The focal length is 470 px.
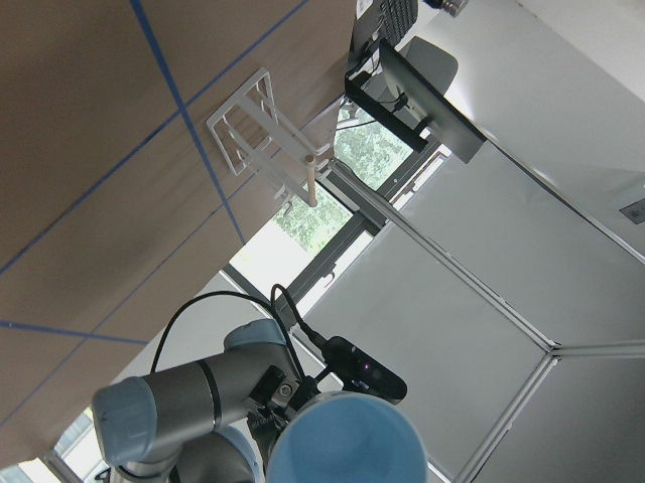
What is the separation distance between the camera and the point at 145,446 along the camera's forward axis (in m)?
0.48

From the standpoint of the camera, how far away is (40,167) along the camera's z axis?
53.2 cm

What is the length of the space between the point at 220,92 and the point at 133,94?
0.18 m

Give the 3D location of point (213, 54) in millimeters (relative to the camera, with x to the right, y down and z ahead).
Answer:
(-149, -258, 637)

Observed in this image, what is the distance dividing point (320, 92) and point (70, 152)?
2.059ft

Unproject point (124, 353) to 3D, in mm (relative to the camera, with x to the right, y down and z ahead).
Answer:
(-533, 295, 1258)

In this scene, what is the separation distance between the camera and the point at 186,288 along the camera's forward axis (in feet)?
4.24

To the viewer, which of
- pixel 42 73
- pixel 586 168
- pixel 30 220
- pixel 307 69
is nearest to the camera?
pixel 42 73

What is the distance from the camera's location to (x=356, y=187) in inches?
58.60

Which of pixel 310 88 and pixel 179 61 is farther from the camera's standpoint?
pixel 310 88

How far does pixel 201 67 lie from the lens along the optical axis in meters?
0.64

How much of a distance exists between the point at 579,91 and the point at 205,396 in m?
2.33

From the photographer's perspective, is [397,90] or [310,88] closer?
[310,88]

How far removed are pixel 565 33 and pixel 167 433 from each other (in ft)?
7.30

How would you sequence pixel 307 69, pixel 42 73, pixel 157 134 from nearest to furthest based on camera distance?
pixel 42 73, pixel 157 134, pixel 307 69

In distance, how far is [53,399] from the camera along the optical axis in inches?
42.43

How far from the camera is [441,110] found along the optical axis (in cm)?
105.7

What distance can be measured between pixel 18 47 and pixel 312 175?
458 millimetres

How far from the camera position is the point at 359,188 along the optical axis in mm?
1481

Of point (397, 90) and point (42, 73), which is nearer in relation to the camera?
point (42, 73)

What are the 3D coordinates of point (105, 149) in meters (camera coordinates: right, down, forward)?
(-0.278, -0.121, 0.599)

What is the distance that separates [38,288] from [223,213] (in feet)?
1.53

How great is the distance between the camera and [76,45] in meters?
0.45
